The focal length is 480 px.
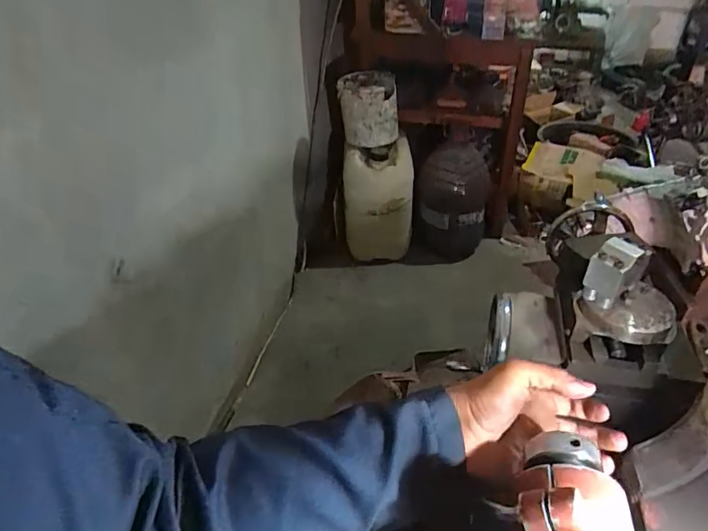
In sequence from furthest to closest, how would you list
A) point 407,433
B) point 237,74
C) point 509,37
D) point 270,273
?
point 270,273 > point 509,37 > point 237,74 > point 407,433

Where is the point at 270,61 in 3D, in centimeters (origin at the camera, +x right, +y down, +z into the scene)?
(-17.5, -42.9, 103.2)

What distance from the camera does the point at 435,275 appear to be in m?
1.765

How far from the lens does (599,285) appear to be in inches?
21.64

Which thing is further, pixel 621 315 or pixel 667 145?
pixel 667 145

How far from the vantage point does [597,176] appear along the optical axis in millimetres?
1950

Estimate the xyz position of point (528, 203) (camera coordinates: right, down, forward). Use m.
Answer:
(0.735, -0.262, 1.978)

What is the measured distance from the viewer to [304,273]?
1819 mm

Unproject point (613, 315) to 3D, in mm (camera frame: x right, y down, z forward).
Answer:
(311, 60, 553)

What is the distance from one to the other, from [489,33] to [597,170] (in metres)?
0.816

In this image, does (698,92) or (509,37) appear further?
(698,92)

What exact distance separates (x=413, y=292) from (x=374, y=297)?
137 millimetres

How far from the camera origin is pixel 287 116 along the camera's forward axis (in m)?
1.270

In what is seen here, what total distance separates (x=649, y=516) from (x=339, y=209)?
1458 mm

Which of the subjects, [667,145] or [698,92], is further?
[667,145]

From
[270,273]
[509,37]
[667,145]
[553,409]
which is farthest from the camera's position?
[667,145]

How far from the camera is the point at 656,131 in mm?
2199

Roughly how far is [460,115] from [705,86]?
119.0 cm

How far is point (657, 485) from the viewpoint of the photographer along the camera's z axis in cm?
47.1

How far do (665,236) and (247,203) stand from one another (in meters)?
1.388

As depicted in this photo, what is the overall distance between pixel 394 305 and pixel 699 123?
165.5 cm

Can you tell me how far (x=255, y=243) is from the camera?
5.290ft

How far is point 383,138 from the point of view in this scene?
5.360 feet
